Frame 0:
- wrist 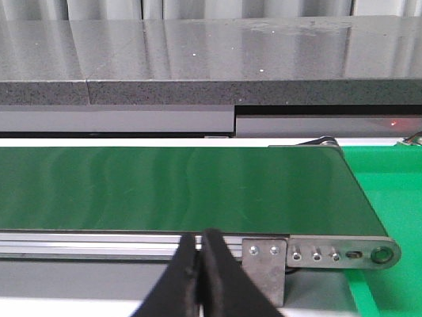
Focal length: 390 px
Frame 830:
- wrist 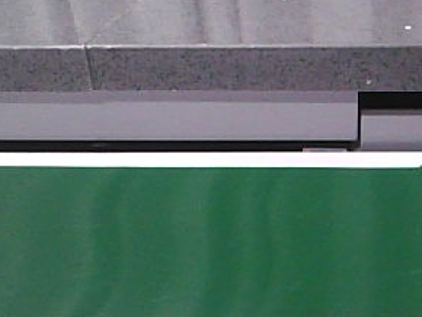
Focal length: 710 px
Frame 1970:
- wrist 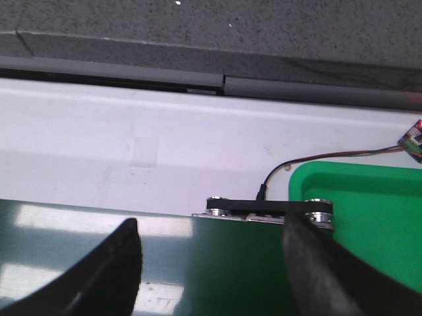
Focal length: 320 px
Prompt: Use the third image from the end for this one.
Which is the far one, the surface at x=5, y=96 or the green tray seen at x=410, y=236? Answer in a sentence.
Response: Seen from the camera, of the surface at x=5, y=96 and the green tray seen at x=410, y=236 the further one is the surface at x=5, y=96.

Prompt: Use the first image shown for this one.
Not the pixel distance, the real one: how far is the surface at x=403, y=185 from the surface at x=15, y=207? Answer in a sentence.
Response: Between the surface at x=403, y=185 and the surface at x=15, y=207, the distance is 426 millimetres.

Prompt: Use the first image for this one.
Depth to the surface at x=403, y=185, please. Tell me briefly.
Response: The camera depth at the surface at x=403, y=185 is 481 millimetres.

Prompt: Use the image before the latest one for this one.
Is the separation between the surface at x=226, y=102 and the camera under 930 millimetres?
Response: yes

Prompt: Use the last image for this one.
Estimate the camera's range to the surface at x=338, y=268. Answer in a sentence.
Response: The distance between the lens and the surface at x=338, y=268 is 76 millimetres.

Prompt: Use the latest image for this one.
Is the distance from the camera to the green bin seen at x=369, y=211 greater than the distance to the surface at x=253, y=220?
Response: yes

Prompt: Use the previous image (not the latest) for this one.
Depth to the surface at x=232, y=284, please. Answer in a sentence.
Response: The surface at x=232, y=284 has a depth from the camera of 325 millimetres.

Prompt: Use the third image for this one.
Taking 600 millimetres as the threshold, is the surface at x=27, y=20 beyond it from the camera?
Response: no

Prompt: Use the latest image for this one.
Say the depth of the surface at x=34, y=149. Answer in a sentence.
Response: The distance from the camera to the surface at x=34, y=149 is 387 millimetres.

